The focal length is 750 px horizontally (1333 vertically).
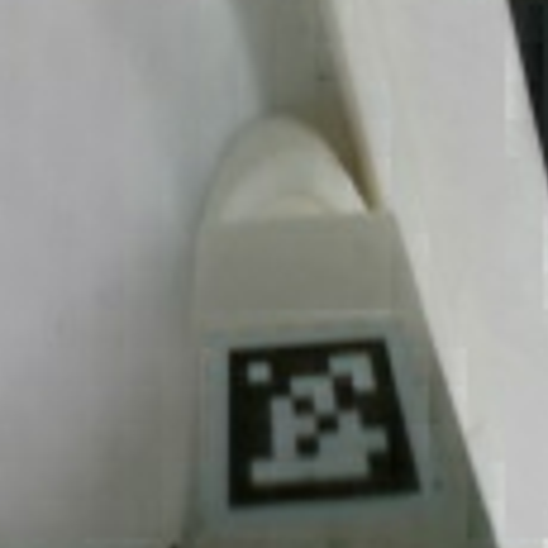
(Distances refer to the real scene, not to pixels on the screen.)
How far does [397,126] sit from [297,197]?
0.060 feet

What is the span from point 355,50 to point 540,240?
0.04 metres

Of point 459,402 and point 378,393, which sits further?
point 459,402

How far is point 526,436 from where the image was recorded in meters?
0.14

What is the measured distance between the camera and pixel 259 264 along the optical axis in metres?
0.09

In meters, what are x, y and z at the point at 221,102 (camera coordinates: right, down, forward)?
(-0.010, -0.019, 0.150)

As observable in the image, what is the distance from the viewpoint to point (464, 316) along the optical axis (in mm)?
132

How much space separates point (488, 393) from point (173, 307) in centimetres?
6.3

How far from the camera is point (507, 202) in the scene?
0.428ft

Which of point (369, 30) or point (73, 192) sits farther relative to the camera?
point (73, 192)

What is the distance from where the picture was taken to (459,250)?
0.429 feet

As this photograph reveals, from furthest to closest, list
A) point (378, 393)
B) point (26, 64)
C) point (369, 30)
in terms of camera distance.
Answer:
1. point (26, 64)
2. point (369, 30)
3. point (378, 393)

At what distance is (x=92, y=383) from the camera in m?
0.16

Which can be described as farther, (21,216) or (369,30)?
(21,216)

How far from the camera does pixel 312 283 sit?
9.1 centimetres

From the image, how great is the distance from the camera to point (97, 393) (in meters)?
0.16

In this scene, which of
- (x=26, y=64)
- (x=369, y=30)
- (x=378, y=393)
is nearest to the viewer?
(x=378, y=393)

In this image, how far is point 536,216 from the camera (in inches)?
5.16

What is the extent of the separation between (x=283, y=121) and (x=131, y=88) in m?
0.03

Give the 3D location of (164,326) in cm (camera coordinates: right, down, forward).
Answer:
(-2.3, 0.6, 15.5)

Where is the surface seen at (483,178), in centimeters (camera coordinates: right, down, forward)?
(3.6, -0.9, 12.9)

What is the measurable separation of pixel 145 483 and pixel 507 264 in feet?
0.26

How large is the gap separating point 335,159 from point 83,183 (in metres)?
0.05
